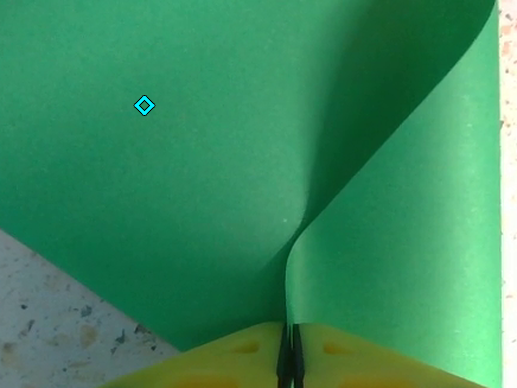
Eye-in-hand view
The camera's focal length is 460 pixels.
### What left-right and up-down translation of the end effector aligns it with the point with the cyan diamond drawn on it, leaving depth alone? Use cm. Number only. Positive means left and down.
2.7, -4.6

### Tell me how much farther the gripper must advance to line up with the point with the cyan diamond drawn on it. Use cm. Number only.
1.2

